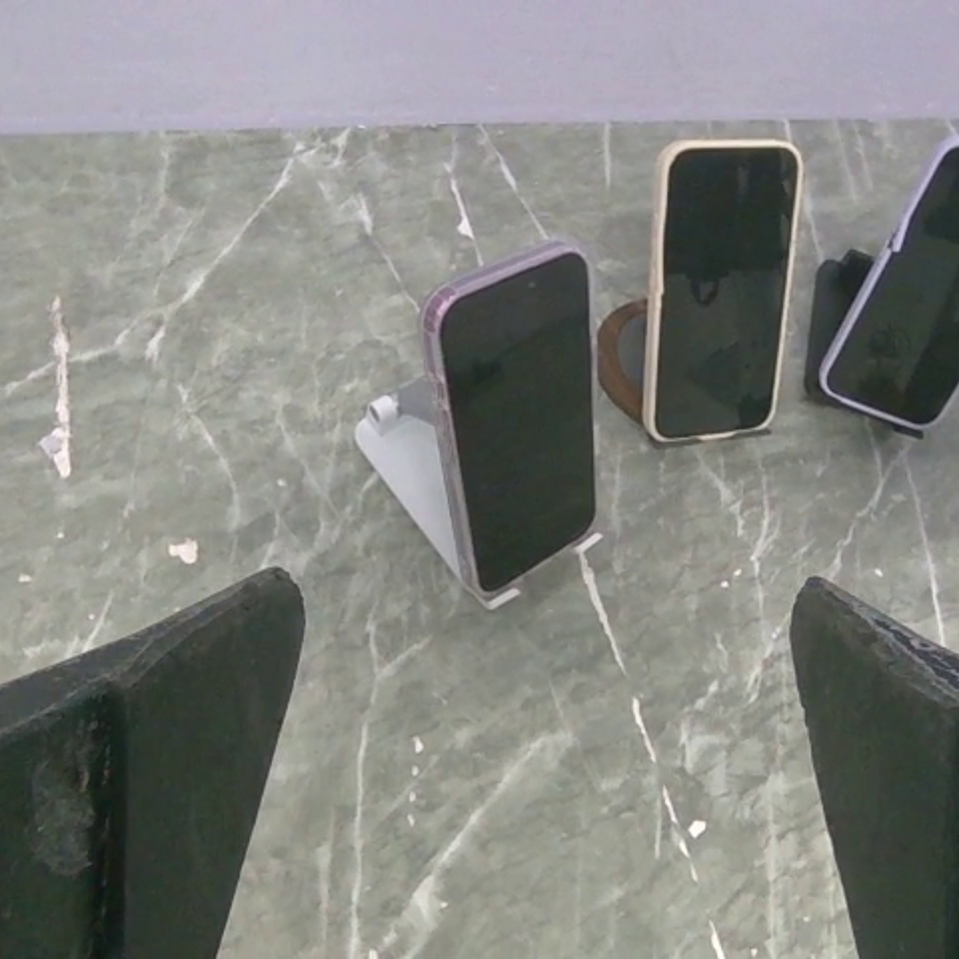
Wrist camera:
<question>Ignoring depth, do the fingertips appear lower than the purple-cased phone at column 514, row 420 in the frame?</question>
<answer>yes</answer>
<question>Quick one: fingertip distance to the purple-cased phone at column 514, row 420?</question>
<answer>approx. 19.9 centimetres</answer>
